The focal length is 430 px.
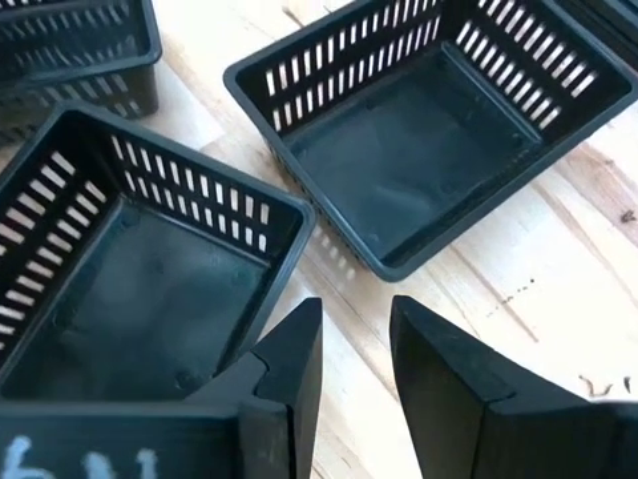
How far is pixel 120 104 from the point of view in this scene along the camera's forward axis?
0.721ft

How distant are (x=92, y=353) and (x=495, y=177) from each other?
227 millimetres

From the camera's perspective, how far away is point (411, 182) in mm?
241

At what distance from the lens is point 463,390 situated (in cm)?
6.3

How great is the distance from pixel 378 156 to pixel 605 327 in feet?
0.49

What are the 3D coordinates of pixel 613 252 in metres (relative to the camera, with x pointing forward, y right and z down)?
(0.238, 0.164, 0.007)

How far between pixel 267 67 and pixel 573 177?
0.19 meters

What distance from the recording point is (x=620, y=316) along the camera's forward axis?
0.23m

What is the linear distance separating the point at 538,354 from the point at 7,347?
0.825ft

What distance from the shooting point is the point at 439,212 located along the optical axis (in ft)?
0.77

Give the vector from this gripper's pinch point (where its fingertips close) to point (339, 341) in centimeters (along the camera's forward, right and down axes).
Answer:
(10.1, 0.0, 3.0)

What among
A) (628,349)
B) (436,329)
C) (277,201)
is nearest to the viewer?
(436,329)

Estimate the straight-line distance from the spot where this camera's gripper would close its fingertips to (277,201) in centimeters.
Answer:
7.9

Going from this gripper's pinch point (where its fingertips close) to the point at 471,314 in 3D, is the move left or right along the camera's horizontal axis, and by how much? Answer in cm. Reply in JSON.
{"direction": "right", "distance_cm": 6.8}

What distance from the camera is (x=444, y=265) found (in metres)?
0.23

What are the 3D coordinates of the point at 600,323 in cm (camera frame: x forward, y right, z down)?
(22.3, 14.7, 4.4)

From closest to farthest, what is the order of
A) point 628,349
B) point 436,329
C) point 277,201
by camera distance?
point 436,329 < point 277,201 < point 628,349

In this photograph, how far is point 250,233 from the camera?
20.4 cm

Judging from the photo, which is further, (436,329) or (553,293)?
(553,293)

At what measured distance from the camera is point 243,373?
0.07 meters

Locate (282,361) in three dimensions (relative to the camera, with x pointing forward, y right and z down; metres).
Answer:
(0.070, -0.006, 0.020)

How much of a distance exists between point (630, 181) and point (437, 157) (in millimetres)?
117

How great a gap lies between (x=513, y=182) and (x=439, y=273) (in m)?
0.06

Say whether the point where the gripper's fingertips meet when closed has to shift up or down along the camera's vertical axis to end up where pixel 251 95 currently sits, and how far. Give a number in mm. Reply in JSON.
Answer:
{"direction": "up", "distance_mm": 88}

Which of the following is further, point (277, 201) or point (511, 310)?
point (511, 310)

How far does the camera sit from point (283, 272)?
16.3 centimetres

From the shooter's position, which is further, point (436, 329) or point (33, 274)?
point (33, 274)
